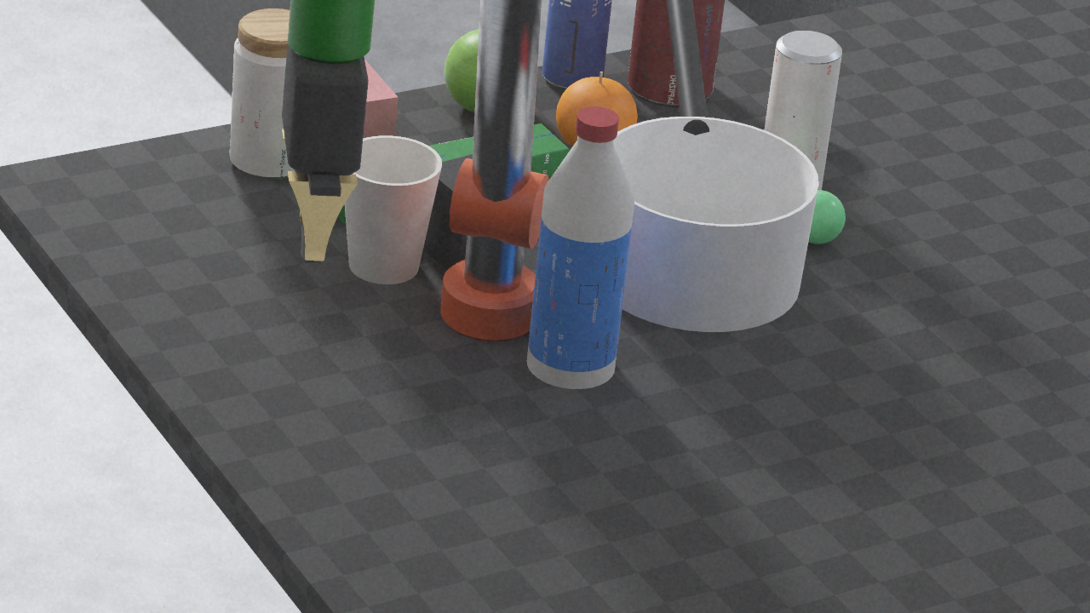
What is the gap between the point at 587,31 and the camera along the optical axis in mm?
2823

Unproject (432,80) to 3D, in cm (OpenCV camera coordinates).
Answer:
(-15.2, -30.5, 451.3)

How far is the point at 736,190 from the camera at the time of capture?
265.7cm

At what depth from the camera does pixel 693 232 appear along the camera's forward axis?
8.189 feet

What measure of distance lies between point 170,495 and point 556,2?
103.3 centimetres

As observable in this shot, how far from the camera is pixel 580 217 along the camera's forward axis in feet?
7.820

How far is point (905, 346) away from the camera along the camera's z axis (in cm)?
255.2

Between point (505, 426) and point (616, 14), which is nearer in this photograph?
point (505, 426)

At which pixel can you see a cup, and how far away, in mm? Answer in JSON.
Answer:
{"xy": [391, 208], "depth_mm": 2515}

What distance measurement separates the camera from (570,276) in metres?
2.410

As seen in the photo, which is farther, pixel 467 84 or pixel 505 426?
pixel 467 84

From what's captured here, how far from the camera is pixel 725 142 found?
2.641m

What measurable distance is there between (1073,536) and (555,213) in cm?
43.2

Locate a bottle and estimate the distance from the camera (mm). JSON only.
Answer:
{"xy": [582, 260], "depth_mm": 2401}

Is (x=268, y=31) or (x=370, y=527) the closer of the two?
(x=370, y=527)

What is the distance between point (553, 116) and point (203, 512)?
968mm

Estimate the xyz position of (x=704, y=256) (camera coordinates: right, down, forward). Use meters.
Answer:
(0.120, -0.037, 2.506)

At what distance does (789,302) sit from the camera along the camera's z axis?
257.8cm

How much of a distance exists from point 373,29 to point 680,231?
2180 millimetres
